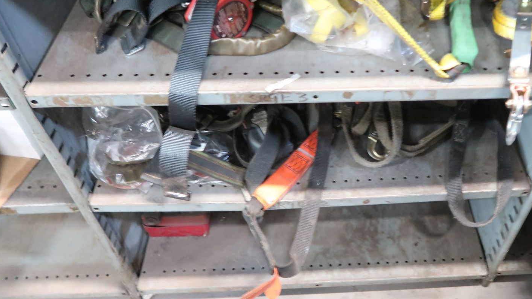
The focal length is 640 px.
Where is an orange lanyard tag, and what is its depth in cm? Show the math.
Position in the image: (287, 173)
Edge pixels: (261, 203), (317, 131)
Size in pixels = √((317 - 261)² + (203 - 131)²) = 91 px
Physical size ≈ 18.7 cm
Distance from the camera = focal length × physical size / size in pixels = 640 × 18.7 / 91 = 131.5 cm
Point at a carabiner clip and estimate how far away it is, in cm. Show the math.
Position in the image: (517, 110)
Edge pixels: (509, 144), (522, 84)
Size in pixels = √((522 - 509)² + (144 - 84)²) = 61 px
Physical size ≈ 10.2 cm
Distance from the camera = focal length × physical size / size in pixels = 640 × 10.2 / 61 = 107.0 cm
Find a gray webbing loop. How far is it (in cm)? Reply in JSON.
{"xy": [187, 92], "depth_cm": 105.1}
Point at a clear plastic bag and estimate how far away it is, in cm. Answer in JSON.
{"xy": [344, 11], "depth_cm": 110.3}
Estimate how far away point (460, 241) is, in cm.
161.5
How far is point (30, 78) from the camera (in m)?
1.064
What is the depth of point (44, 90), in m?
1.046
